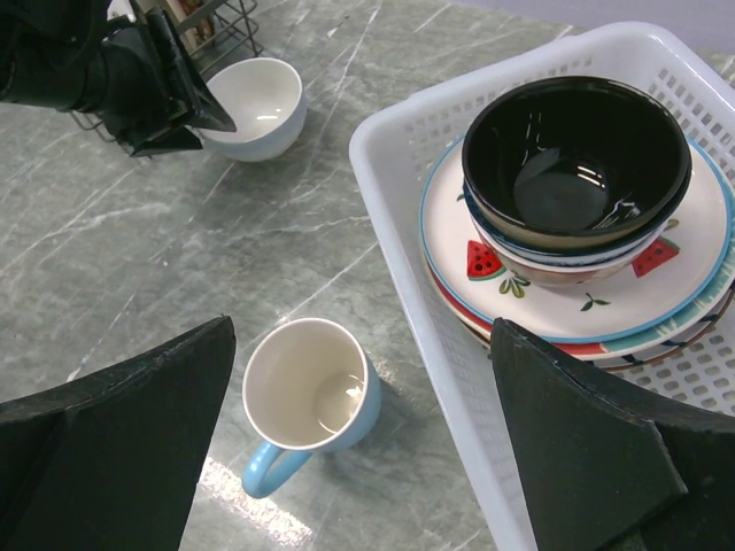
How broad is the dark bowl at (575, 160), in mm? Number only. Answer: 112
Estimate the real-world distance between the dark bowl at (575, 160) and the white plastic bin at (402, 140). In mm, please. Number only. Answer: 144
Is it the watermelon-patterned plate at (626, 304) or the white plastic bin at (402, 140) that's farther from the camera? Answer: white plastic bin
